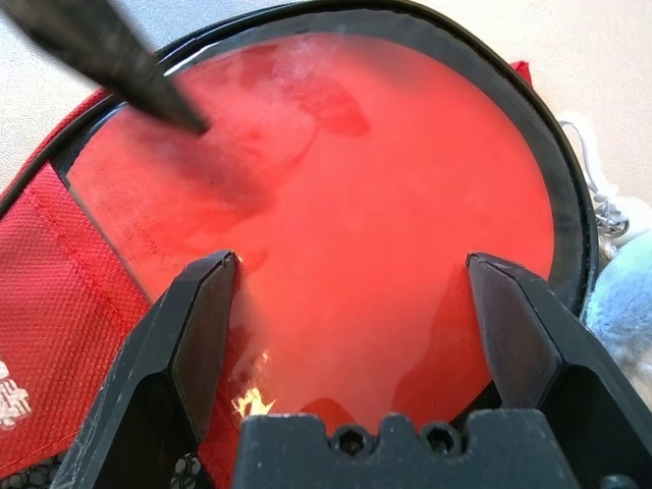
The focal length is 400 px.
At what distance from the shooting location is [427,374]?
12.1 cm

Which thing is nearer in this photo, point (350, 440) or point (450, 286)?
point (350, 440)

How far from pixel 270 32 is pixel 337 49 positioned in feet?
0.088

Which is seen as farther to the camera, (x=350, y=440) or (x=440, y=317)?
(x=440, y=317)

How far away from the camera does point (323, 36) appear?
0.157 metres

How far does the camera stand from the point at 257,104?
0.145 m

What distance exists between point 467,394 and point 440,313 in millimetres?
26

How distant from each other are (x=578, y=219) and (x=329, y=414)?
0.379ft

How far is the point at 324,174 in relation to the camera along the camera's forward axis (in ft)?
0.459

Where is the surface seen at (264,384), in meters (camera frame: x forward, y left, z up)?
(0.114, 0.016, -0.040)

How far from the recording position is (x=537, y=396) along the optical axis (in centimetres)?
8.3

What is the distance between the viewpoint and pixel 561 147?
6.16 inches

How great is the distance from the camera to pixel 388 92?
15.7 centimetres

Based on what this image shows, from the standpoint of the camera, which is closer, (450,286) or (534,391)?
(534,391)

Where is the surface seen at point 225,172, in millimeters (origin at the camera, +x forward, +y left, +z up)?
(134, 32, 24)

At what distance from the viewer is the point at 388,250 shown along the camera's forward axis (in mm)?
135

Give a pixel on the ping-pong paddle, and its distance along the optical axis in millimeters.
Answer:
(346, 203), 138 millimeters

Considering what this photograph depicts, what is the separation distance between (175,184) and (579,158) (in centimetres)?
15.2
